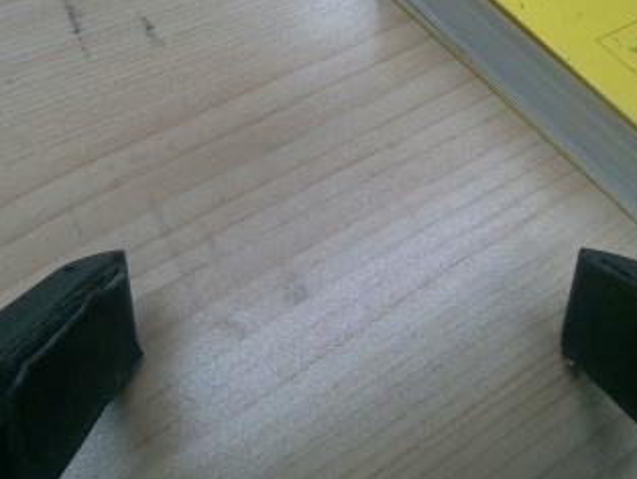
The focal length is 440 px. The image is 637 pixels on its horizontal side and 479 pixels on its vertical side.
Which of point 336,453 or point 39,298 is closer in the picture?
point 39,298

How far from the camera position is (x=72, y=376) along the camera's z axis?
0.214ft

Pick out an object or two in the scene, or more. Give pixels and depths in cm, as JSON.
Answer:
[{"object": "yellow book", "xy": [625, 58], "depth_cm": 11.1}]

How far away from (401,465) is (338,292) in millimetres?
38

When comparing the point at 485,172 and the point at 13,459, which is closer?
the point at 13,459

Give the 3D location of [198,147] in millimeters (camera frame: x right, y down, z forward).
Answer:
(-33, -25, 120)

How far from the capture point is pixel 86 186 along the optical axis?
11.4 centimetres

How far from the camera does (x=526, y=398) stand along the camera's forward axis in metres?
0.094

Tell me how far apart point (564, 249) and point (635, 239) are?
0.018 meters

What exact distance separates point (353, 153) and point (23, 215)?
8.7 centimetres

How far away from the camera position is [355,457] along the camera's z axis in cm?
8.8

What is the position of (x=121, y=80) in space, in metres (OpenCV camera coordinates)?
(-0.060, -0.048, 0.131)

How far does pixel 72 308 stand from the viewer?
0.066m

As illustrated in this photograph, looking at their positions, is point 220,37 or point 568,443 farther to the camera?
point 220,37

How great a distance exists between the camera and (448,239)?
110mm

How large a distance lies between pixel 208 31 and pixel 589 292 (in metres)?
0.129

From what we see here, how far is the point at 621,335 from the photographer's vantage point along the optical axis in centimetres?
7.5

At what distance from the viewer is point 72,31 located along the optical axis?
0.140 m
